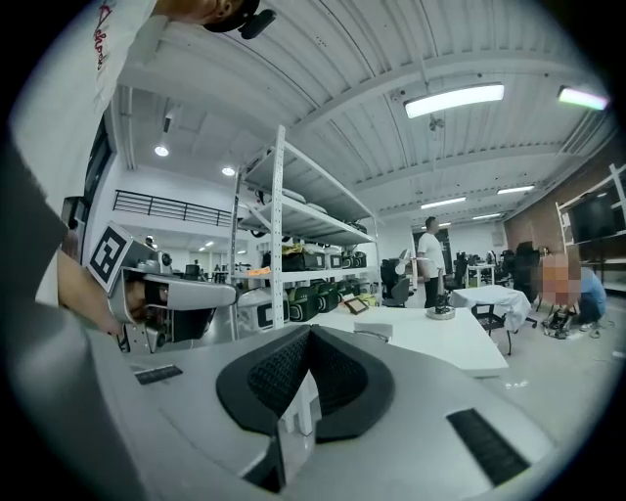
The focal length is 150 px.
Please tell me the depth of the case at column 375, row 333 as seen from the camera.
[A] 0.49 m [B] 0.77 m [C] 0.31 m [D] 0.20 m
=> [A]
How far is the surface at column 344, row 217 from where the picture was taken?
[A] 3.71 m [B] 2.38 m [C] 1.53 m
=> [B]
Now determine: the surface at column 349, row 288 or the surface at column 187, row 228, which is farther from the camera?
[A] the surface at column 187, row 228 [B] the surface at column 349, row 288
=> [A]
